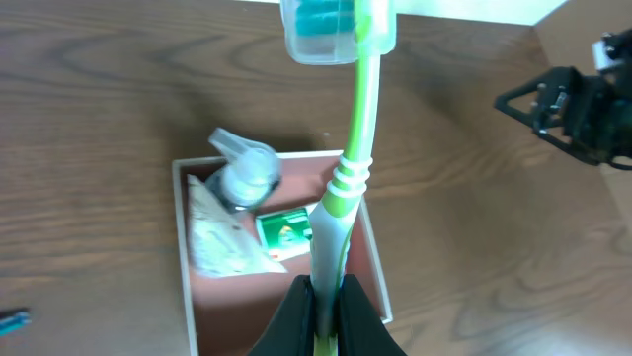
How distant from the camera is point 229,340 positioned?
13.75 inches

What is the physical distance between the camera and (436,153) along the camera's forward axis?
0.552m

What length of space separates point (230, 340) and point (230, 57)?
36.4 cm

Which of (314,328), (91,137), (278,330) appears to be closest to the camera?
(278,330)

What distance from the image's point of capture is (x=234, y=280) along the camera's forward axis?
369mm

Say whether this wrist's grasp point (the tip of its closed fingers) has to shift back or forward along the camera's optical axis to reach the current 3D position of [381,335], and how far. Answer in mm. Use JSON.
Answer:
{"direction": "back", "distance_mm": 35}

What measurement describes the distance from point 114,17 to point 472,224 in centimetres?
60.6

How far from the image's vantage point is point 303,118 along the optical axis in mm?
470

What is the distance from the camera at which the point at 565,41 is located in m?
0.765

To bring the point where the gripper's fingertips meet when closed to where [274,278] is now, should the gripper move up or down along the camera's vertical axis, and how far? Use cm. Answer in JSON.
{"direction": "down", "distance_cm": 8.7}

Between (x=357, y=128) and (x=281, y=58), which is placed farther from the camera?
(x=281, y=58)

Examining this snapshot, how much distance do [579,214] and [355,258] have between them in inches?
22.43

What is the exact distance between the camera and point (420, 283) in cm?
46.4

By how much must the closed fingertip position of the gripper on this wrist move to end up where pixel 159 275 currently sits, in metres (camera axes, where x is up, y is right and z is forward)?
(-0.070, -0.170, 0.247)

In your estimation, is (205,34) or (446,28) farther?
(446,28)

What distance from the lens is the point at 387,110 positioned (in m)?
0.537

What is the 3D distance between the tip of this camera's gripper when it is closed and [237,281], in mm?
303

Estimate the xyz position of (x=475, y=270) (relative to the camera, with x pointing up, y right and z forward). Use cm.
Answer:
(-14.7, 25.0, 51.0)

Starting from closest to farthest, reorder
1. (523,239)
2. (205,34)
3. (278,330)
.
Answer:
(278,330) < (205,34) < (523,239)

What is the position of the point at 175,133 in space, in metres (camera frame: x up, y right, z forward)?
(0.055, -0.176, 0.392)

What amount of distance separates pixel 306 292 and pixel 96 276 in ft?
1.101

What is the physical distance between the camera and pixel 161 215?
1.182 ft

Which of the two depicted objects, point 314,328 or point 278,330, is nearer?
point 278,330

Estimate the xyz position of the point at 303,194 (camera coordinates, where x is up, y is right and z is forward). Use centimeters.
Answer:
(-2.1, -2.1, 43.2)

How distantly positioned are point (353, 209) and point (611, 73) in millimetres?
399

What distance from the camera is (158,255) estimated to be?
1.140 feet

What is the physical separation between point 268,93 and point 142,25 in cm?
18.3
